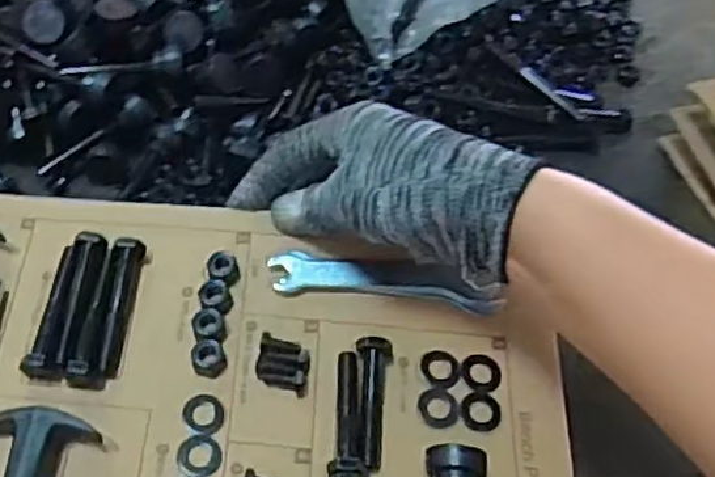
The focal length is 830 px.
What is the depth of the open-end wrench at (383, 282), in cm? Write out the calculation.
Opposite edges: (272, 274), (500, 298)
True size parallel to the image plane ≈ 11.8 cm
Size in the image = √((500 − 272)² + (298 − 274)²) = 229 px
Distance = focal length × true size / size in the image = 830 × 11.8 / 229 = 42.8 cm
